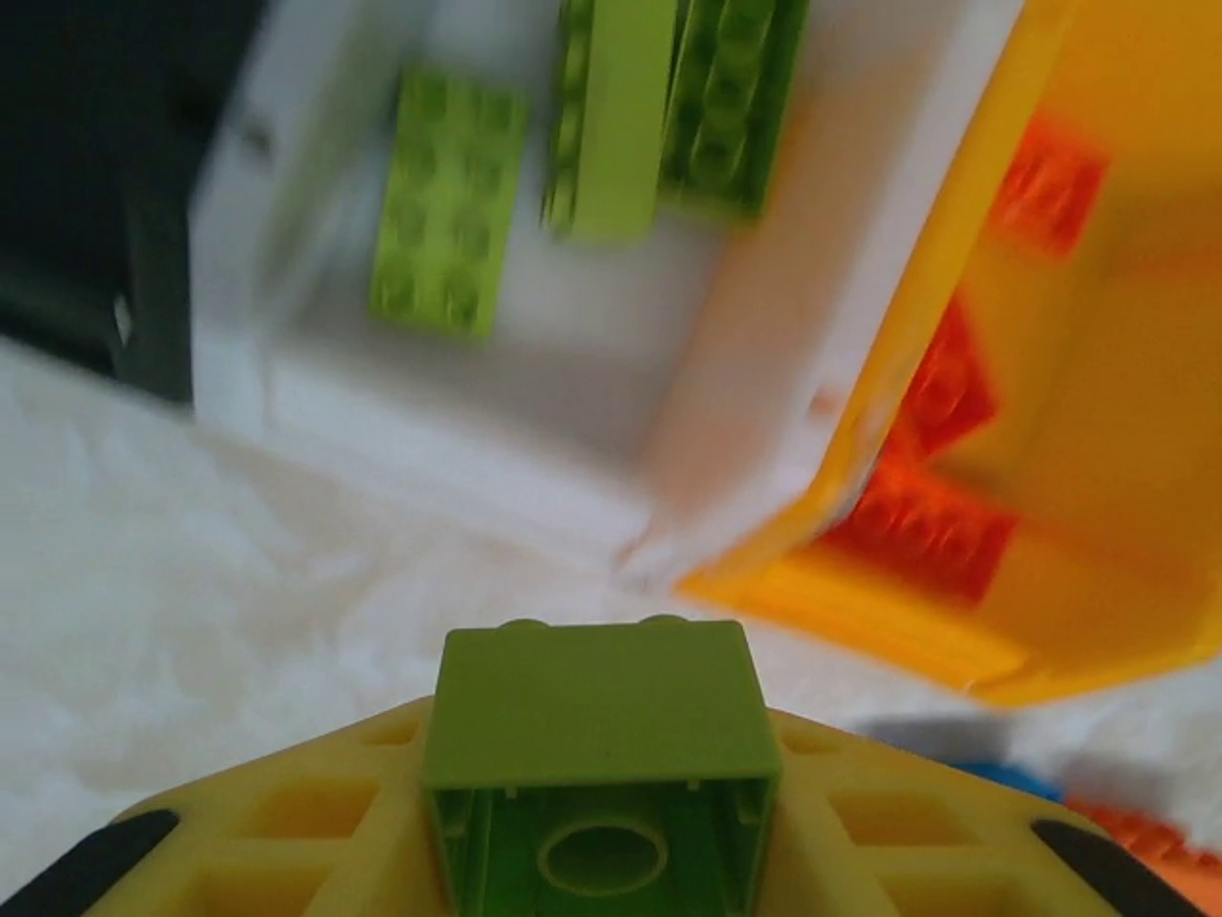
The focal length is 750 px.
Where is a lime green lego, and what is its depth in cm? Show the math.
Pixel: (596, 703)
Endpoints: (422, 767), (779, 767)
Size in the image = 779 - 422 = 357 px
Physical size ≈ 3.3 cm
Depth = focal length · physical size / size in the image = 750 · 3.3 / 357 = 6.9 cm
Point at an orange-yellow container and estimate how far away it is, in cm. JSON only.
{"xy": [1127, 402], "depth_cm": 21.9}
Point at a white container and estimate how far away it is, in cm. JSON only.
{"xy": [573, 411], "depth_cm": 21.8}
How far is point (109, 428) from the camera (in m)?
0.193
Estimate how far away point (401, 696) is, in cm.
22.1
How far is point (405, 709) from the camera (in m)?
0.087
